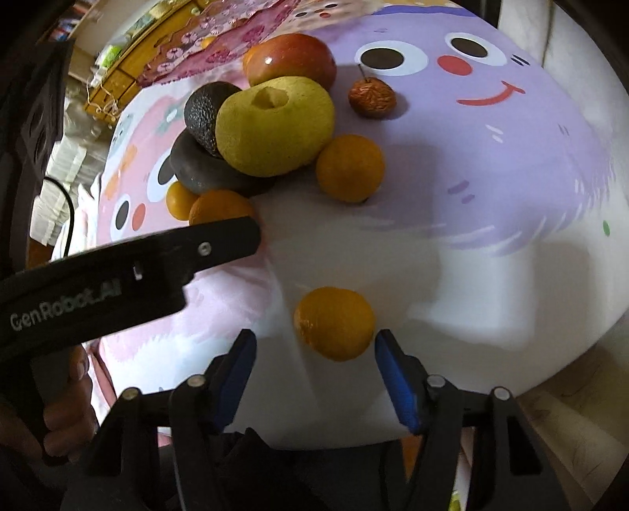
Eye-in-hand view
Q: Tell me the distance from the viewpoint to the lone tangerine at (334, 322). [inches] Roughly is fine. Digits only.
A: 4
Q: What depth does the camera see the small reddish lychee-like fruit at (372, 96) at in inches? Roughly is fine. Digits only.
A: 5
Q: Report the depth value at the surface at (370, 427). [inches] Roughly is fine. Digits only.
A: 5
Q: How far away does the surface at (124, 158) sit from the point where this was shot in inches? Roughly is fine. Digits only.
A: 11
